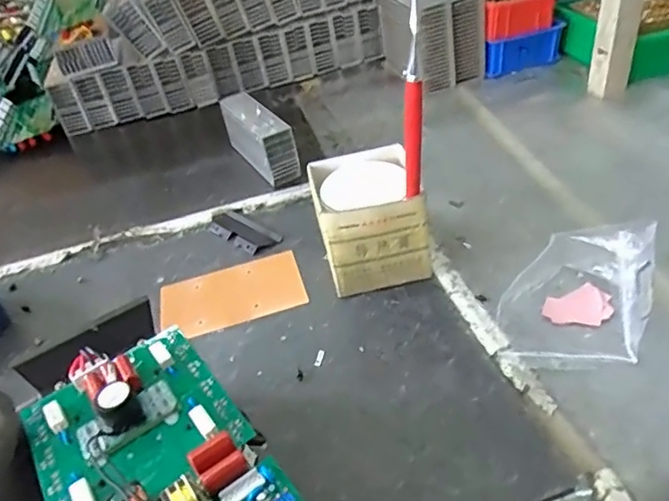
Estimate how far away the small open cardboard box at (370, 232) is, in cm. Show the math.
Edge pixels: (358, 151), (389, 286)
Real span ≈ 14.9 cm
Span in the image = √((389 − 358)² + (286 − 151)²) = 139 px
Focal length ≈ 540 px
Depth = focal length × real span / span in the image = 540 × 14.9 / 139 = 57.9 cm
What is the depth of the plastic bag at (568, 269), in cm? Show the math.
Edge pixels: (496, 306), (652, 306)
Real span ≈ 13.9 cm
Span in the image = 652 − 496 = 156 px
Depth = focal length × real span / span in the image = 540 × 13.9 / 156 = 48.1 cm
